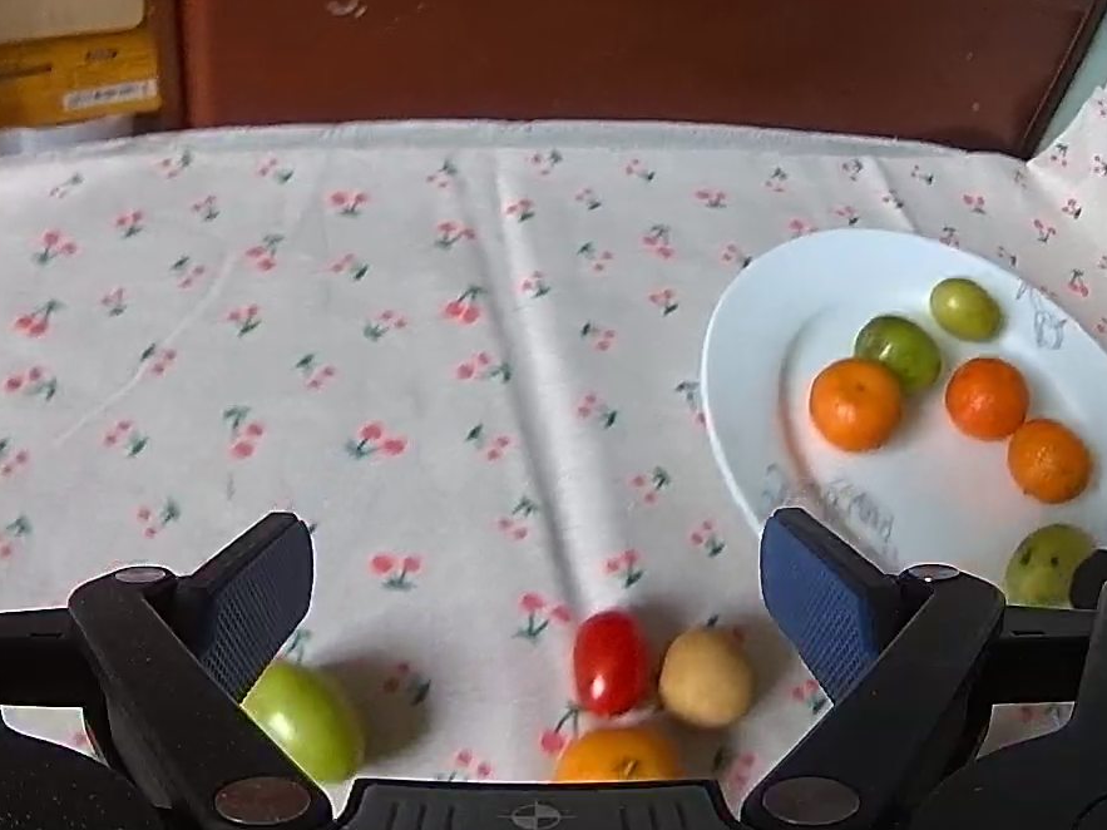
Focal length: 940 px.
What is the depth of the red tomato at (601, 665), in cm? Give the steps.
Real size ≈ 2.2 cm
Edge pixels: (571, 671), (653, 657)
Size in pixels = sqrt((653 - 571)^2 + (671 - 657)^2) = 83 px
Depth = focal length * real size / size in pixels = 940 * 2.2 / 83 = 24.9 cm
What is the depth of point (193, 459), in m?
0.271
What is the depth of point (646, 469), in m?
0.299
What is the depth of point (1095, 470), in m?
0.324
